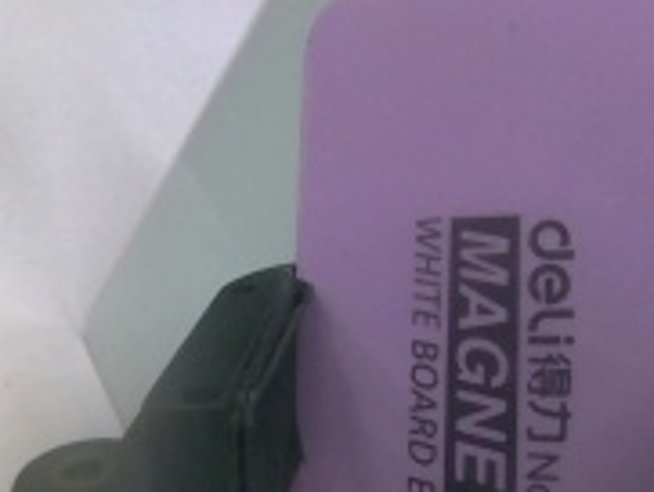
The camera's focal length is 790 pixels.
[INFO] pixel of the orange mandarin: Can't see any orange mandarin
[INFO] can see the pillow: No
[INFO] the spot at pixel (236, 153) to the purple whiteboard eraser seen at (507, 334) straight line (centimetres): 12.3
